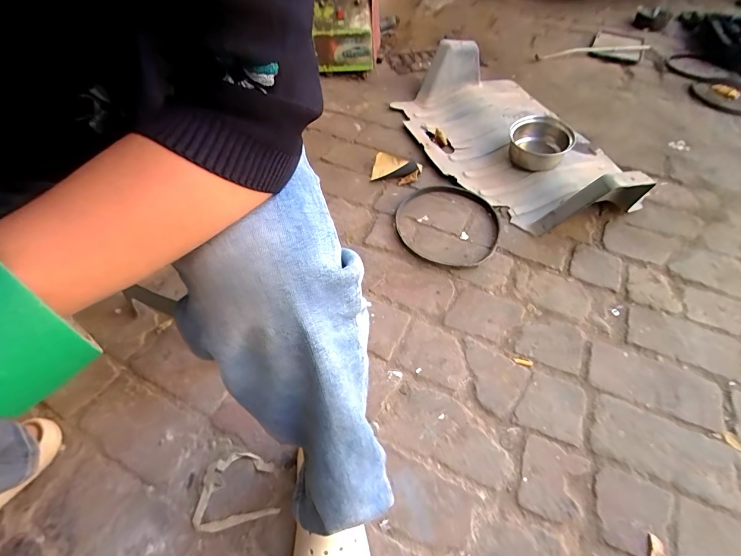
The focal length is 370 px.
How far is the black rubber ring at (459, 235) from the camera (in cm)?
92.6
